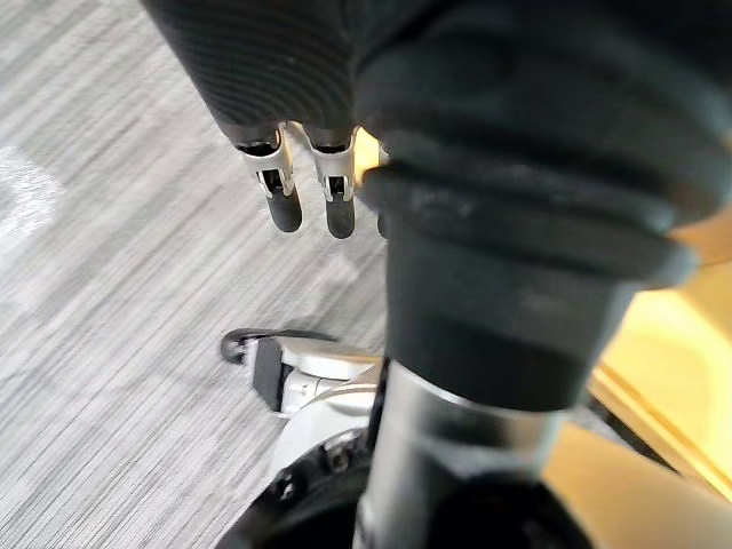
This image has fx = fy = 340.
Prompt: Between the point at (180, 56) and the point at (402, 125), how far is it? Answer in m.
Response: 0.045 metres

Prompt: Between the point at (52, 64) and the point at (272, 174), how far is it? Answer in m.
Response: 0.790 metres

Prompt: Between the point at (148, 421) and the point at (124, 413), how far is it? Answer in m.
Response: 0.038 metres

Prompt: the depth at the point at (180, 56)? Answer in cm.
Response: 6.6 centimetres

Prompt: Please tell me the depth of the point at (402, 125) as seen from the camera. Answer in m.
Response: 0.061 metres

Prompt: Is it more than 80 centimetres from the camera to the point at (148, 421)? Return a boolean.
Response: false

